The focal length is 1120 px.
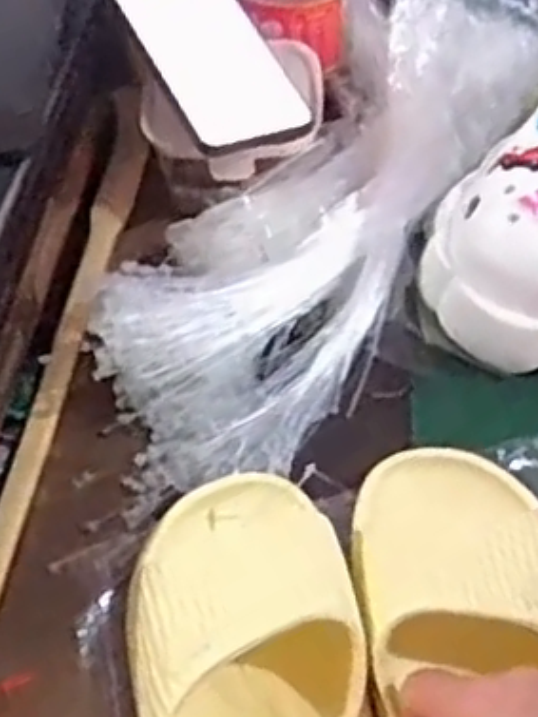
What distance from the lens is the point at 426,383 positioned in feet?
2.022

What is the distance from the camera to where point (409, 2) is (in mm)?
785

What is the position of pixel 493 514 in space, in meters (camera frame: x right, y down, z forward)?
(0.109, 0.075, 0.535)

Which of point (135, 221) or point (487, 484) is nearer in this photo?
point (487, 484)

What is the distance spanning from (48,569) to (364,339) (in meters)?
0.207

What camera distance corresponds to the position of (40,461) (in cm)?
60.7

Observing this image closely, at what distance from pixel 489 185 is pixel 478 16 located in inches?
8.65

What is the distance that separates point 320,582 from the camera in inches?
20.40

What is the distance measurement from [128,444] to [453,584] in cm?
20.9

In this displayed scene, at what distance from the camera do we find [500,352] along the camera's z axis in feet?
2.014

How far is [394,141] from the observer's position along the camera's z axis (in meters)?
0.695

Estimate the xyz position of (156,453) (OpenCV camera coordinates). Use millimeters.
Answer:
(-58, 50, 588)

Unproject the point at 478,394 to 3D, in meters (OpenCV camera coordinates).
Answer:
(0.115, 0.020, 0.611)

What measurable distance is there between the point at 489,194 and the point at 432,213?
40 mm

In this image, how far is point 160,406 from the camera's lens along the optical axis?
0.597m

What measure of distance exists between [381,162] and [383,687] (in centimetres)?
33.5

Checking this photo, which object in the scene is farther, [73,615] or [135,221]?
[135,221]

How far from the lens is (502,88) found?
28.85 inches

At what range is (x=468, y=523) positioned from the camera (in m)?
0.521

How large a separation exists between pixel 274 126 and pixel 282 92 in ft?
0.099
